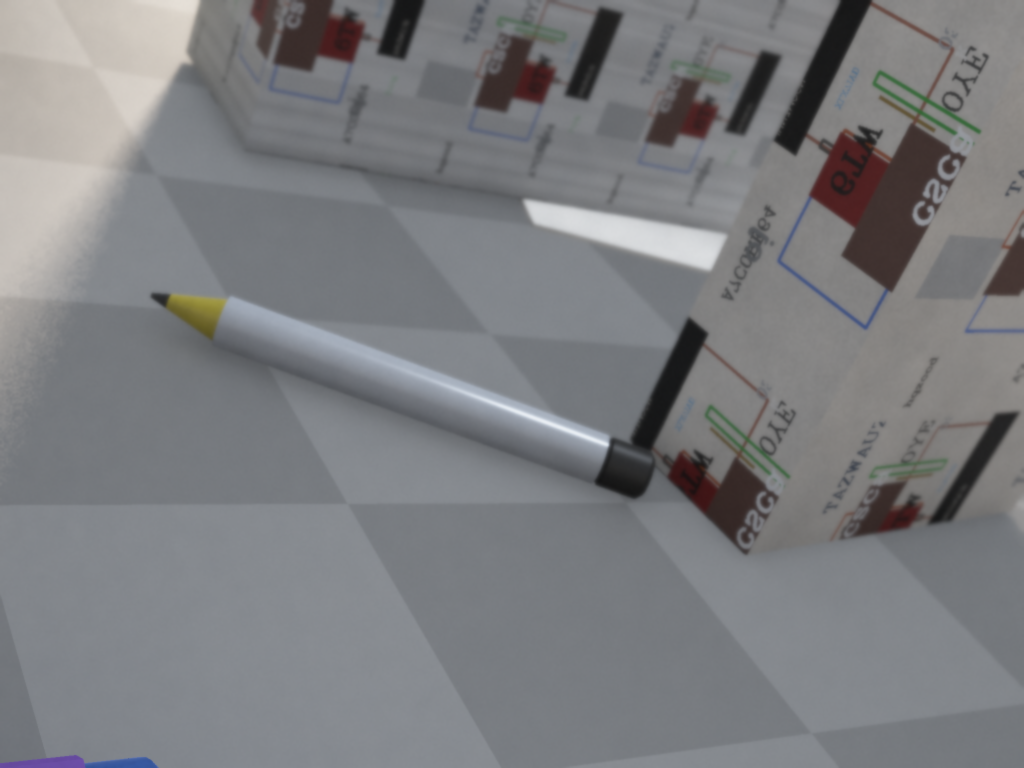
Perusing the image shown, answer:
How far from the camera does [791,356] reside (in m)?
0.242

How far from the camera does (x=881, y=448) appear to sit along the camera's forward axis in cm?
25.7

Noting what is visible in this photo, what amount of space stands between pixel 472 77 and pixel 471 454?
0.413ft

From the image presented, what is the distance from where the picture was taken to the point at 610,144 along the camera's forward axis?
36.7 centimetres

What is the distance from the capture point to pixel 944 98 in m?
0.218

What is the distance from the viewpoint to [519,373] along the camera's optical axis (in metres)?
0.282

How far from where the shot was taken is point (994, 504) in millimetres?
302

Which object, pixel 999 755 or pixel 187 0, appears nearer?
pixel 999 755

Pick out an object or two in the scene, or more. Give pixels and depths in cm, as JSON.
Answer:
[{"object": "pen", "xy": [416, 392], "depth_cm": 24.5}]

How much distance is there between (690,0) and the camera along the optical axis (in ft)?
1.154

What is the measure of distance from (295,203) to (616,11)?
96mm

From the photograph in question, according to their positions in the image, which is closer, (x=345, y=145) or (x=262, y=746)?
(x=262, y=746)

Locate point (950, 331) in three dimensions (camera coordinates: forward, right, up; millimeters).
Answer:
(245, 77, 9)

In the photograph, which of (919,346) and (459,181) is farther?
(459,181)

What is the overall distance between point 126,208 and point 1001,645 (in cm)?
19.0

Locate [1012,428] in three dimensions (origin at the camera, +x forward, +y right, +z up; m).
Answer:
(0.284, 0.102, -0.009)

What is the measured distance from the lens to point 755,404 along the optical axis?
249 millimetres

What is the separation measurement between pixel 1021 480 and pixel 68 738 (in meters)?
0.217
